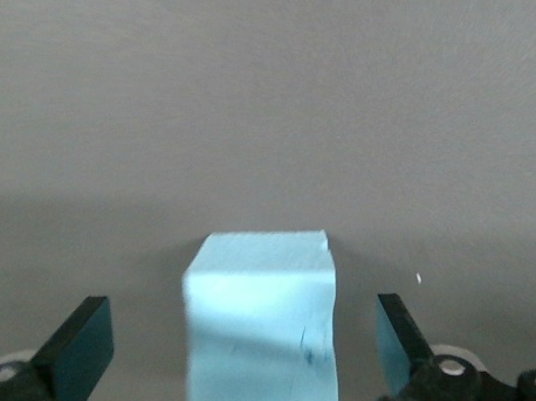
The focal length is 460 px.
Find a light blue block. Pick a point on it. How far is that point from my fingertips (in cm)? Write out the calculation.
Where the fingertips would meet: at (245, 324), depth ~ 16.4 cm
Light blue block: at (259, 289), depth ~ 17.9 cm
Forward = object depth - fingertip depth = 17.9 - 16.4 = 1.5 cm
Right of the fingertips ~ 0.4 cm
Down from the fingertips ~ -0.9 cm
Total distance = sqrt(forward**2 + right**2 + down**2) = sqrt(1.5**2 + 0.4**2 + (-0.9)**2) = 1.8 cm
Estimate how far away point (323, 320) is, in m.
0.179
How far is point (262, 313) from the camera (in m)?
0.178
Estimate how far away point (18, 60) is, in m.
0.236
